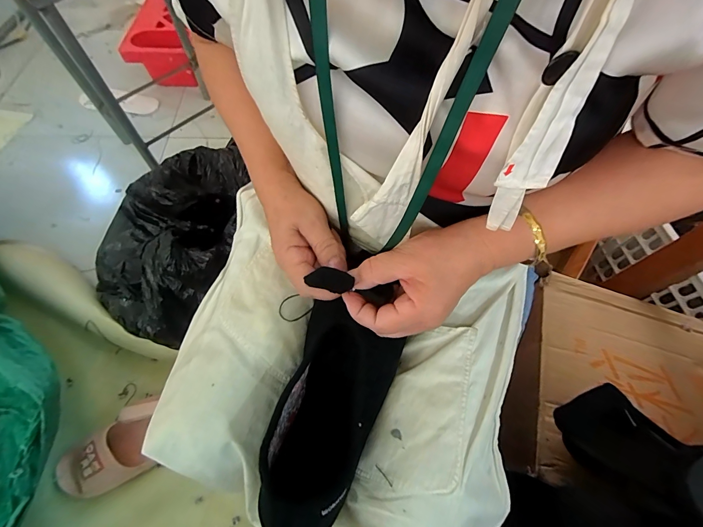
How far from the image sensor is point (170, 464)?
0.296m

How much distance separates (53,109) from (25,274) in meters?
0.696

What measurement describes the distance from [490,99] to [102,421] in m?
0.878

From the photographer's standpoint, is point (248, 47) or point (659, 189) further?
point (659, 189)

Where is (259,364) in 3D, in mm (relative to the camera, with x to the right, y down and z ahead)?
(-88, 97, 317)

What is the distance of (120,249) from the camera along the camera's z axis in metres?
0.700

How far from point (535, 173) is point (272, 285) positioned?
10.21 inches

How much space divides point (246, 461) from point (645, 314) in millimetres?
628

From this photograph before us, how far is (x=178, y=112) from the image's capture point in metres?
1.134

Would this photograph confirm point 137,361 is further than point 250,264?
Yes

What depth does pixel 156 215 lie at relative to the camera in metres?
0.684

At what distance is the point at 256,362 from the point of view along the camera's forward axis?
1.040ft

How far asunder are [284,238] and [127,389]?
664 millimetres

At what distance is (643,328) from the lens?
52.3 centimetres

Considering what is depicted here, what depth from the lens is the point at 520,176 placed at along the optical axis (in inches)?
7.25

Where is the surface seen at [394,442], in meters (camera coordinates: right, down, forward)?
(0.037, 0.155, 0.287)

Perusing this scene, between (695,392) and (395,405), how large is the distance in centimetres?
47.5

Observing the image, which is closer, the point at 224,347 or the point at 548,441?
the point at 224,347

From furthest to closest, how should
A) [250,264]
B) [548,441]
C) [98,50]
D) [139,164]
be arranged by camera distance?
[98,50]
[139,164]
[548,441]
[250,264]

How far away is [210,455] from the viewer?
29.2 centimetres

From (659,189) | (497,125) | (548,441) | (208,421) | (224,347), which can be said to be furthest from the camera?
(548,441)

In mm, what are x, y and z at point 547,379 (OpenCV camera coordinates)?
(287, 171, 487)

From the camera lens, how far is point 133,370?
2.425 ft
